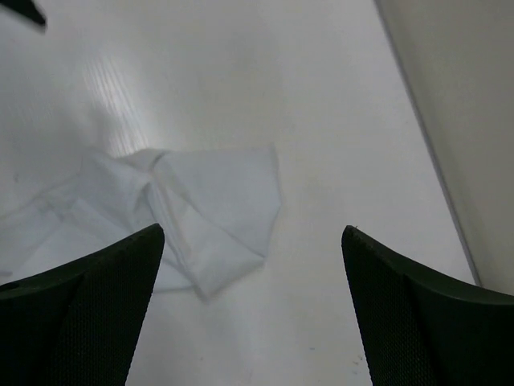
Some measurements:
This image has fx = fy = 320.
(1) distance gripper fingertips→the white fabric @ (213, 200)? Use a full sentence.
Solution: From the end effector fingertips to the white fabric @ (213, 200) it is 28.5 centimetres.
